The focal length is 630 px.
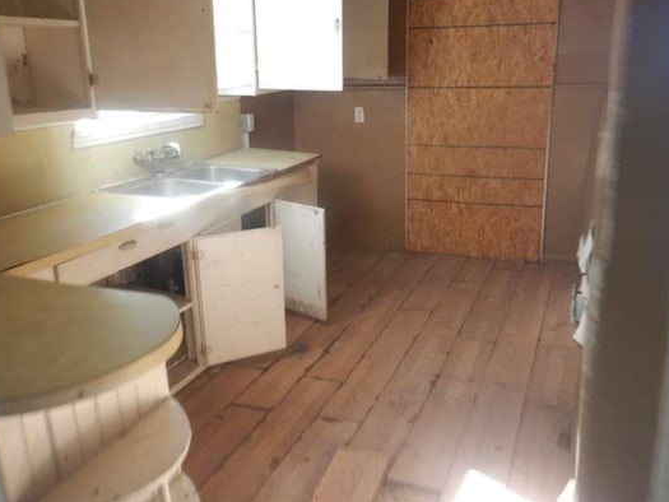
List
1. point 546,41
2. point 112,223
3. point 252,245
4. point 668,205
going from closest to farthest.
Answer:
point 668,205
point 112,223
point 252,245
point 546,41

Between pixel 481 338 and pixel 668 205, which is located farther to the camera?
pixel 481 338

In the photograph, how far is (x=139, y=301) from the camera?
158 centimetres

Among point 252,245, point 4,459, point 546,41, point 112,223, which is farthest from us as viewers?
point 546,41

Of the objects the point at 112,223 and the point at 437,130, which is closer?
the point at 112,223

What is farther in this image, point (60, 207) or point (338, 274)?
point (338, 274)

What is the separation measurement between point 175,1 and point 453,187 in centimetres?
266

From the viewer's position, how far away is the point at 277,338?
10.6 ft

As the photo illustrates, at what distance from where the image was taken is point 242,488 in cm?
223

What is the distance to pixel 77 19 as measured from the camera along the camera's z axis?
262 cm

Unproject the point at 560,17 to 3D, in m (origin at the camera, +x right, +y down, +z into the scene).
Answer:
(1.49, -1.54, 4.09)

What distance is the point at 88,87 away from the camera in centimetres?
268

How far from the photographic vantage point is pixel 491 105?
440cm

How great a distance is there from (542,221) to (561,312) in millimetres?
997

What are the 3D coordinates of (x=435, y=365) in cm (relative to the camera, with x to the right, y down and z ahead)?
(50, 57, 311)

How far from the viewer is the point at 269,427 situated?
8.53 ft

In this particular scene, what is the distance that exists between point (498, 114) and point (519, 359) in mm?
1983

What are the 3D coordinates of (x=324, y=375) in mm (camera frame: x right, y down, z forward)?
(-48, 598, 3022)

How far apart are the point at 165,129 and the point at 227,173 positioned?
1.36 feet

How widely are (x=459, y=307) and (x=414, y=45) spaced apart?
195cm

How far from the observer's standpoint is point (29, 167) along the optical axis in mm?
2683

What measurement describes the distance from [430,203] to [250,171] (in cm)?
175

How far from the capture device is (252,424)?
262 cm
